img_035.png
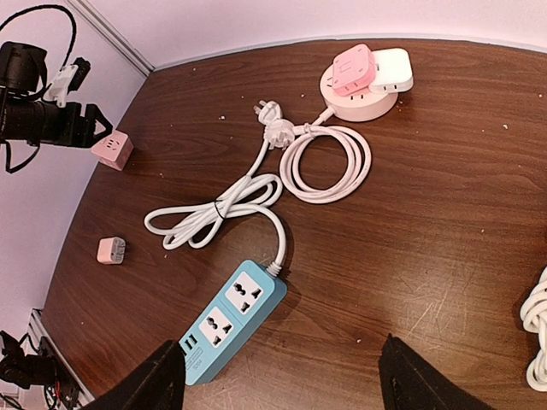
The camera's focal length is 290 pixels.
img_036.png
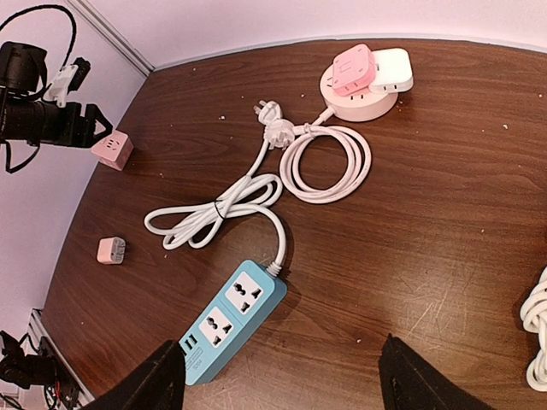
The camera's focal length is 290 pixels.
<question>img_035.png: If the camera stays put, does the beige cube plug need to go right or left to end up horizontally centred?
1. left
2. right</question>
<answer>2</answer>
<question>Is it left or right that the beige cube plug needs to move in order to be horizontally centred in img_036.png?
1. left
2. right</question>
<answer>2</answer>
